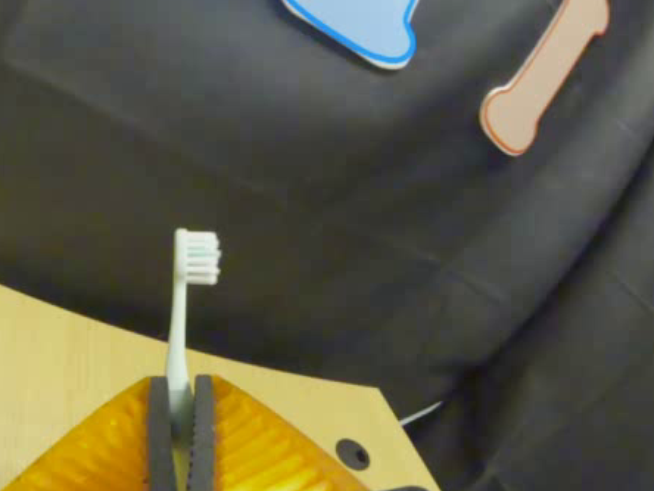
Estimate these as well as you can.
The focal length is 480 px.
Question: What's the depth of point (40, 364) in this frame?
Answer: The camera is 32.4 cm from point (40, 364).

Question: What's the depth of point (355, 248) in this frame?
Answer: The camera is 64.0 cm from point (355, 248).

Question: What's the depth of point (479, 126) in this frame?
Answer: The camera is 60.2 cm from point (479, 126).

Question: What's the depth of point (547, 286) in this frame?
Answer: The camera is 84.7 cm from point (547, 286).

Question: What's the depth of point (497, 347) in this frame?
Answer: The camera is 89.2 cm from point (497, 347).

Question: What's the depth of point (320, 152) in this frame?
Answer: The camera is 54.5 cm from point (320, 152).

